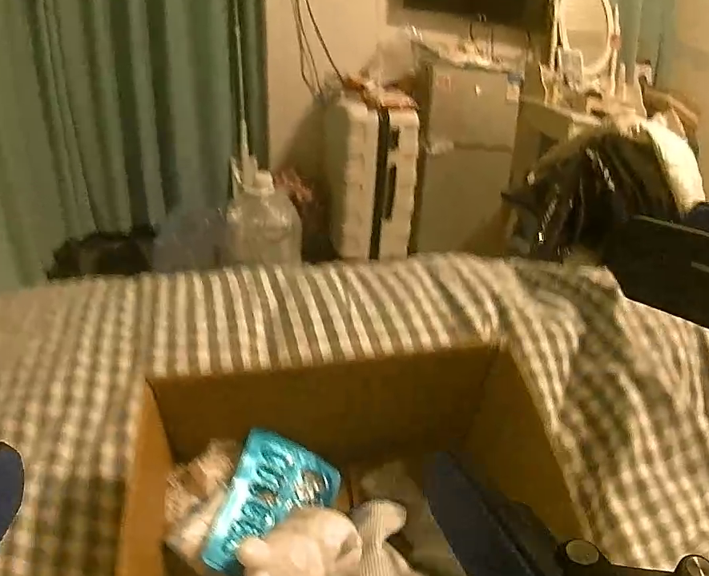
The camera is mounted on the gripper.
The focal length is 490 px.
Between the point at (221, 307) and the point at (15, 212), the one that lies farther from the camera is the point at (15, 212).
The point at (469, 81) sits one hundred seventy-two centimetres from the camera.
Depth-wise, of the point at (147, 61) and the point at (328, 344), the nearer is the point at (328, 344).
In camera coordinates, the point at (367, 18) has a depth of one hundred eighty-six centimetres.
The point at (493, 40) lies at roughly two hundred one centimetres from the camera.
Between the point at (147, 61) and the point at (15, 212), the distance is eighty-six centimetres.
